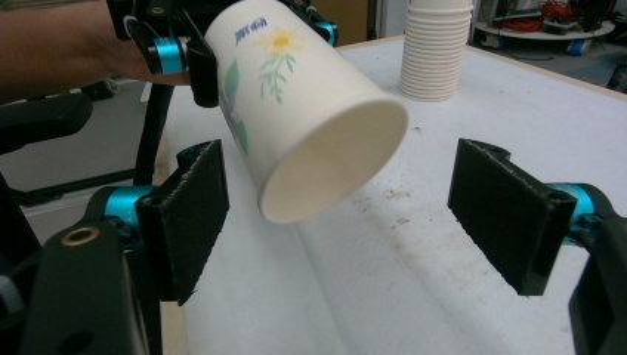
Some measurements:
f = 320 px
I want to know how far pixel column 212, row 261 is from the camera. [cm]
22.6
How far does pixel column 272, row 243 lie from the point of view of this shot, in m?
0.235
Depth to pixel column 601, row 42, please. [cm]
236.8
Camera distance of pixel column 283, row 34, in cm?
12.5
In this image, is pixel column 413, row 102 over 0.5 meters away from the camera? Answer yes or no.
No
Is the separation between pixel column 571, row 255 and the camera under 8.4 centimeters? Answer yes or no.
No
